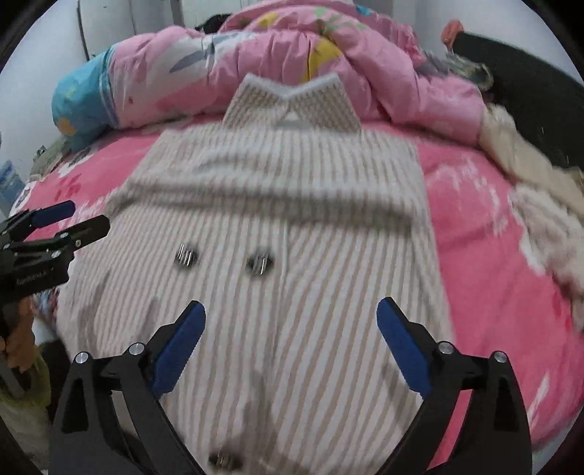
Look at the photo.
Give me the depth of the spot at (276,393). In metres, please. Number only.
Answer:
0.144
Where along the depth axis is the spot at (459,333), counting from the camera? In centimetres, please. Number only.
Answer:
16.0
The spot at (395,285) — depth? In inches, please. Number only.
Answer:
7.7
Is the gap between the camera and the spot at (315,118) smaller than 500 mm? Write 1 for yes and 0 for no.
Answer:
1
